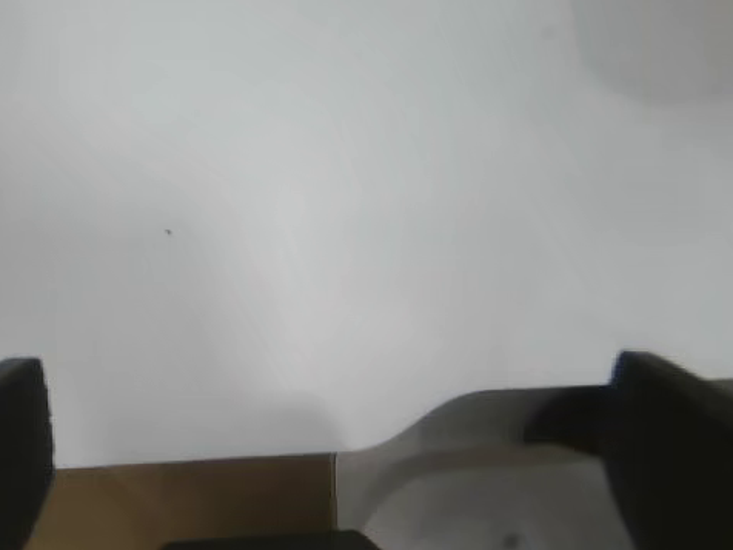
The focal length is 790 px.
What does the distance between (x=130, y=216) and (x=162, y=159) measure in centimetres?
2.8

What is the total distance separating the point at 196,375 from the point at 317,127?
119mm

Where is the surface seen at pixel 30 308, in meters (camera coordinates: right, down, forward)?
(-0.143, 0.014, 0.332)

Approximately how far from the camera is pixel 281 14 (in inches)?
12.76

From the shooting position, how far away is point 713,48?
1.137ft

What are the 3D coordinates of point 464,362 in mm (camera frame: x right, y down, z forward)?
(43, 39, 354)

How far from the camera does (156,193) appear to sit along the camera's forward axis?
0.33 metres

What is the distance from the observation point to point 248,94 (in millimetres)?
327

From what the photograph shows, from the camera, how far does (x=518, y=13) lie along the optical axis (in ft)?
1.10

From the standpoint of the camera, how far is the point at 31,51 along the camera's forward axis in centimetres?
31.6

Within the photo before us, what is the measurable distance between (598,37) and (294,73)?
0.13 metres

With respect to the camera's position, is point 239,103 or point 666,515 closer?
point 666,515

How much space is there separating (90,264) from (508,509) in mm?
304

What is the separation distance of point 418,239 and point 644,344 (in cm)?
11.4

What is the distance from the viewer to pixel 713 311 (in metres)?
0.36

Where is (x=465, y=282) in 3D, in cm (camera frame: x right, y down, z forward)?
(4.3, 0.3, 34.9)

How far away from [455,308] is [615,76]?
0.12 meters

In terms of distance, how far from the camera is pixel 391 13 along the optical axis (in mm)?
329

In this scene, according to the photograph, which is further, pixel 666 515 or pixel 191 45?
pixel 191 45

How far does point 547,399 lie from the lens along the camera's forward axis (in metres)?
0.38
